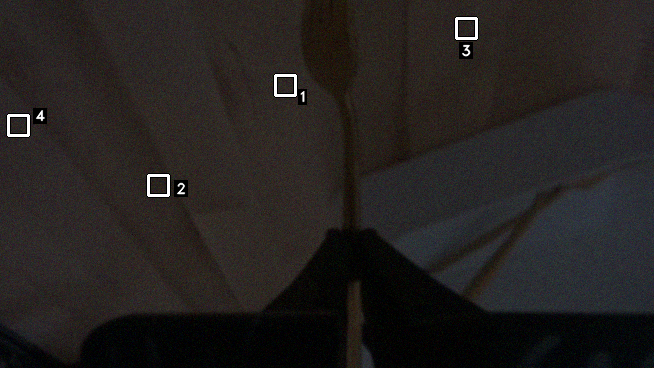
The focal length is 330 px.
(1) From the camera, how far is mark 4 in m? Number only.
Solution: 0.165
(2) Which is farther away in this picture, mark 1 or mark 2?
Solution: mark 2
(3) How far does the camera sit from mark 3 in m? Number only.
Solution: 0.152
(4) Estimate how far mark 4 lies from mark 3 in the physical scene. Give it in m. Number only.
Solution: 0.223
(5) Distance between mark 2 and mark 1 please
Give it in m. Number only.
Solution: 0.098
